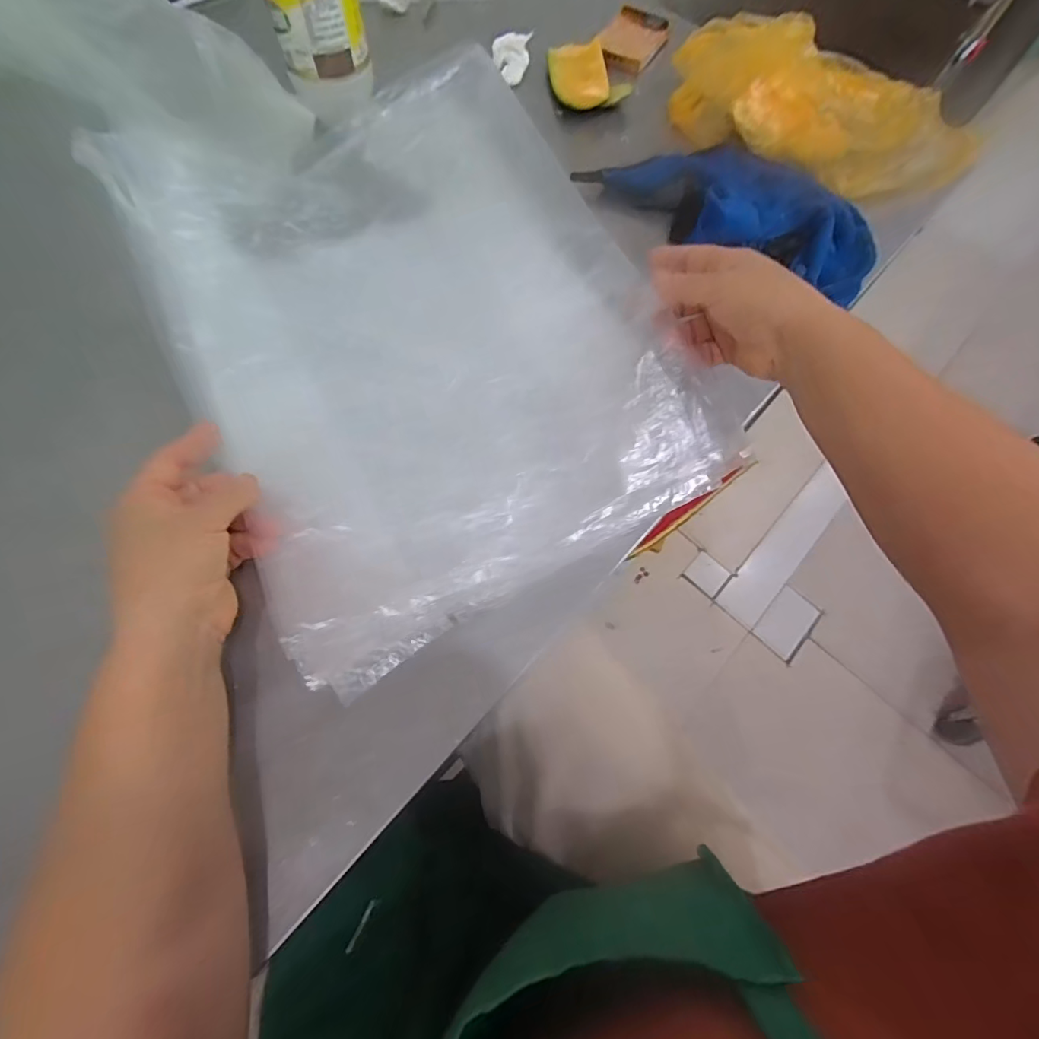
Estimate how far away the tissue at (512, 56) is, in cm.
57.0
